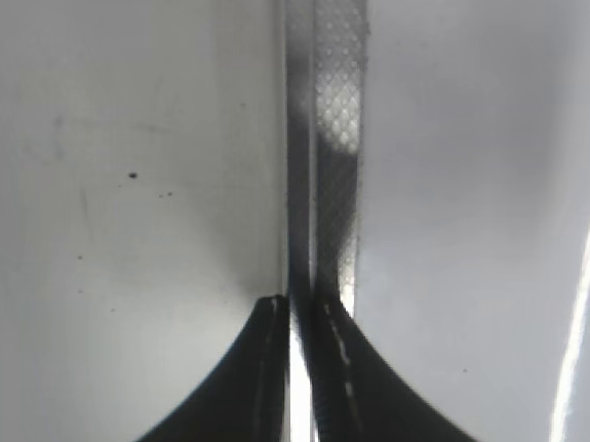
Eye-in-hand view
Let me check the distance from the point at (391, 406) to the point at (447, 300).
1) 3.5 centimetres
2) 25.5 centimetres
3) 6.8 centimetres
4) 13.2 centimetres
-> 3) 6.8 centimetres
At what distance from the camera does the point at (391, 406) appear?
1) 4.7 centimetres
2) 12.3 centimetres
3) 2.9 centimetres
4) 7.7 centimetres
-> 4) 7.7 centimetres
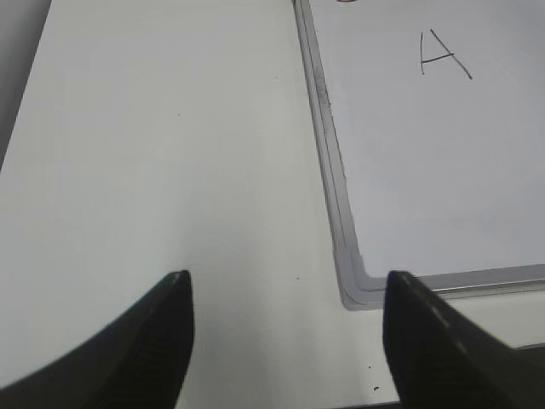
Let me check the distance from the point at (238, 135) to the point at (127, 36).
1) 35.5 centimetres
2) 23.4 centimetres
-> 2) 23.4 centimetres
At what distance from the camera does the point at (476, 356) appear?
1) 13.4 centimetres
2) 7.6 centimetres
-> 2) 7.6 centimetres
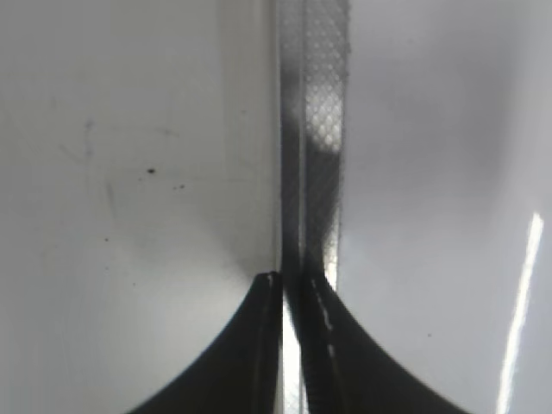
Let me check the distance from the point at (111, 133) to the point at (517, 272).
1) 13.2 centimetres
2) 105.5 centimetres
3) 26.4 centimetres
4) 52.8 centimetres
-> 1) 13.2 centimetres
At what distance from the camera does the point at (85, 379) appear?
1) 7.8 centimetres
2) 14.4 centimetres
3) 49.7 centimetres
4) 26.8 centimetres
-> 2) 14.4 centimetres
